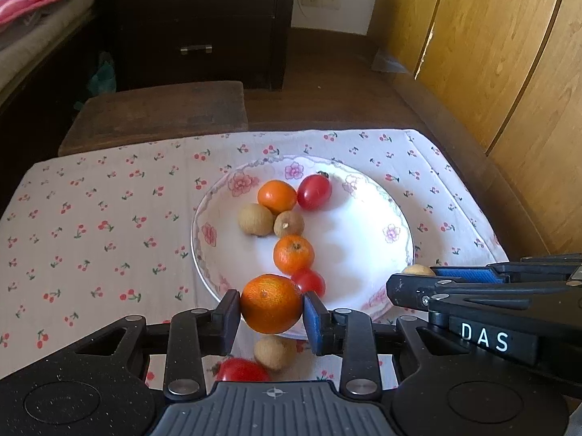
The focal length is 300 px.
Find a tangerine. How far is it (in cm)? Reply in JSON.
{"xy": [271, 303], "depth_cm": 14.1}
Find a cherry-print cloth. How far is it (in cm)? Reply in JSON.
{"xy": [73, 238], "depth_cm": 25.7}
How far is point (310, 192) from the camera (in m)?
0.276
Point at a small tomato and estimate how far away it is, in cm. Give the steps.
Location: (308, 281)
Edge pixels: (302, 272), (321, 297)
Size in the image = √((321 − 302)² + (297 − 272)²) = 31 px
Physical size ≈ 2.4 cm
Distance = focal length × physical size ÷ size in the image = 300 × 2.4 ÷ 31 = 23.2 cm
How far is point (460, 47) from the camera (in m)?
0.637
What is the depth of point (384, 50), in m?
1.032
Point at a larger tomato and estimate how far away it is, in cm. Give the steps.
Location: (314, 192)
Edge pixels: (314, 174), (314, 210)
Size in the image = 210 − 174 = 36 px
Physical size ≈ 3.5 cm
Distance = focal length × physical size ÷ size in the image = 300 × 3.5 ÷ 36 = 29.2 cm
